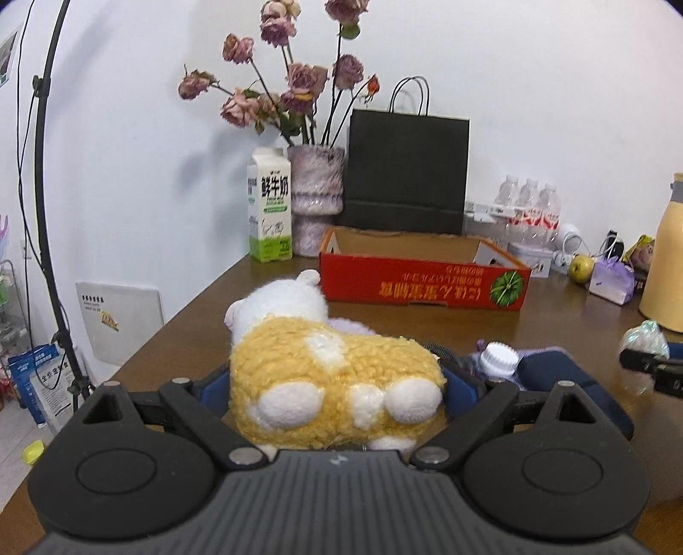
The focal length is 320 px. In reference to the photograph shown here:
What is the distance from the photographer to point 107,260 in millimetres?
834

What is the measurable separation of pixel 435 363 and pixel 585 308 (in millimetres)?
550

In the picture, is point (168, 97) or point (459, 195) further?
point (168, 97)

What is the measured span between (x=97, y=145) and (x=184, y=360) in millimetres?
887

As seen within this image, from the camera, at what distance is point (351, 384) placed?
10.0cm

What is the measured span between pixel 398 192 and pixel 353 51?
15.06 inches

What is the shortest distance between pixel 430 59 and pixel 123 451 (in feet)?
2.791

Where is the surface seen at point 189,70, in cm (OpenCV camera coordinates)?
(-40.3, -57.4, 63.8)

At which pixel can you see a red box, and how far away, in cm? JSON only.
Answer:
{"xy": [423, 286], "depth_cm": 44.0}

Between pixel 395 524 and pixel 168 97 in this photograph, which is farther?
pixel 168 97

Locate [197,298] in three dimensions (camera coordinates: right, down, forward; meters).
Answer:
(-0.216, 0.020, 0.447)

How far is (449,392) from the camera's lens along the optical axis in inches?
4.51

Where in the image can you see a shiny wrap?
(645, 342)

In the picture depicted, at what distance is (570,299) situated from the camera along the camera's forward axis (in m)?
0.506

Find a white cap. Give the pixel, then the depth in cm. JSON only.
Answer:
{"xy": [500, 359], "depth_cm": 27.1}

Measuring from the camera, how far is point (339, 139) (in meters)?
0.698

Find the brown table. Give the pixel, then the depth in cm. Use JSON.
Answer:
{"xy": [205, 316], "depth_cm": 39.4}

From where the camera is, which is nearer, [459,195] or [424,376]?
[424,376]

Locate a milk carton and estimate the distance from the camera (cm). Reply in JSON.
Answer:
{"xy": [270, 205], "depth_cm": 60.0}

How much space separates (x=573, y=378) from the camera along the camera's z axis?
22.7 centimetres

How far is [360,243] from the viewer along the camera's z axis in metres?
0.647

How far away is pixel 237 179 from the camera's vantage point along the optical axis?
0.740 m

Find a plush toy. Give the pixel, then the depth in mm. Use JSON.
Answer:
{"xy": [333, 376], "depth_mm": 100}
